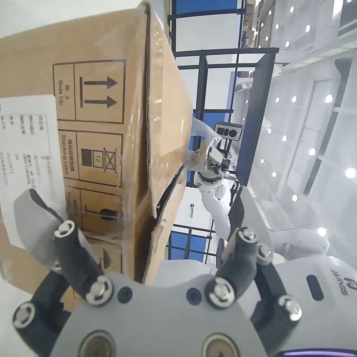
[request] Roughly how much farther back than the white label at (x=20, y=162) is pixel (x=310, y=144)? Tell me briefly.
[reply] Pixel (x=310, y=144) is farther by 4.661 meters.
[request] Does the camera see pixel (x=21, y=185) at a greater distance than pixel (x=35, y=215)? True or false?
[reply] true
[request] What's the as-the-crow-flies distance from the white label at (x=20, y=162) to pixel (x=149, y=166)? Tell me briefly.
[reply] Estimated: 0.093 meters.
